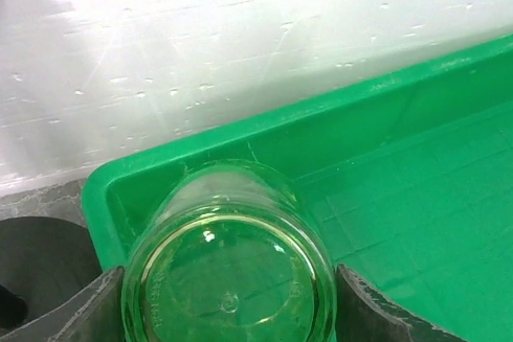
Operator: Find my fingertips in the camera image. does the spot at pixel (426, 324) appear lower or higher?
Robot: lower
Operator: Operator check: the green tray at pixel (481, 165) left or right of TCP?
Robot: right
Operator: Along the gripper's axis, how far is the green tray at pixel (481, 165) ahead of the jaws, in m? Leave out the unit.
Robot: 0.133
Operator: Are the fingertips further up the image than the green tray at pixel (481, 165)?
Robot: no
